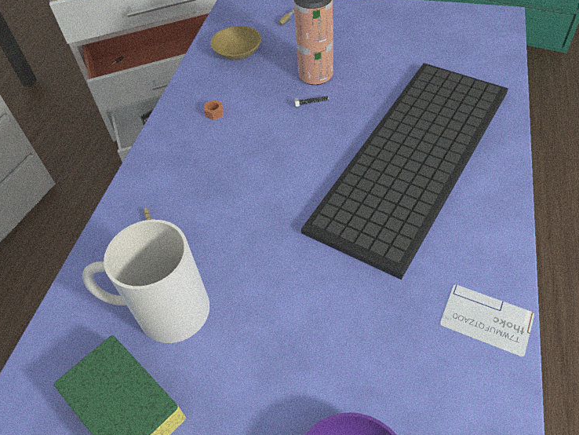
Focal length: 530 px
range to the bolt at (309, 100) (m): 0.777
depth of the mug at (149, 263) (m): 0.573
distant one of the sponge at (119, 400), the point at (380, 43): point at (380, 43)
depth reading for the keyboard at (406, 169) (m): 0.675
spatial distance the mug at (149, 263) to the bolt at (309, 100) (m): 0.348
